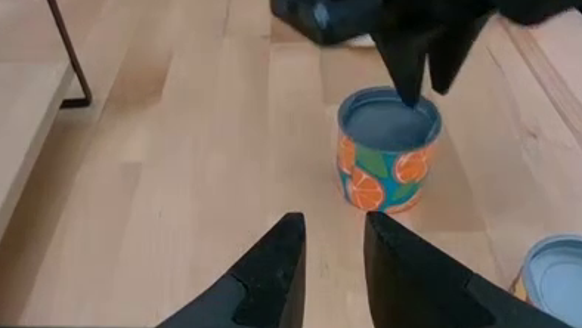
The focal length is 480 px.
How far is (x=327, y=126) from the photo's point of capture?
381mm

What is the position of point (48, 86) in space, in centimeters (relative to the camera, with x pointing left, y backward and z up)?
(18.1, -35.1, 5.8)

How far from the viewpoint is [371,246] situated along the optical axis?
0.096 m

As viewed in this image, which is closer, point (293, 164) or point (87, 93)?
point (293, 164)

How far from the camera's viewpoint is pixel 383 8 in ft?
0.715

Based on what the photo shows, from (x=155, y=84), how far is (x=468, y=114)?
0.269 m

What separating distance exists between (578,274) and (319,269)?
140 millimetres

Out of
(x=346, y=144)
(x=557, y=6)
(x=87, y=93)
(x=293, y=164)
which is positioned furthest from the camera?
(x=87, y=93)

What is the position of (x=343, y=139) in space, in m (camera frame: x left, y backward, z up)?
(-0.032, -0.295, 0.015)

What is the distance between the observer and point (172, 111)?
0.397 metres

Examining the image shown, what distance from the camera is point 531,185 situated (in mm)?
333

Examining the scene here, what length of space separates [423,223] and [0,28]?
0.475 metres

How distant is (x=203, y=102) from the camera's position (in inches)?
15.91

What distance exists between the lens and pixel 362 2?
0.210 meters

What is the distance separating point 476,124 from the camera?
0.378m

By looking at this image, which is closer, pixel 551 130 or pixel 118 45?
pixel 551 130

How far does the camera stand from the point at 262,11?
1.680 ft

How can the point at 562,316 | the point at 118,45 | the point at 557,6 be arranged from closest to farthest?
the point at 557,6
the point at 562,316
the point at 118,45

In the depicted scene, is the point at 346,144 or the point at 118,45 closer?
the point at 346,144

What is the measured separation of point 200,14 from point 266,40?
0.094 metres

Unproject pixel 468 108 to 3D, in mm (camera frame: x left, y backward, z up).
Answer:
(-146, -391, 46)

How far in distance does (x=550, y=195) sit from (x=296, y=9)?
225 mm

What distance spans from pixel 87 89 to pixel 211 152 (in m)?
0.131
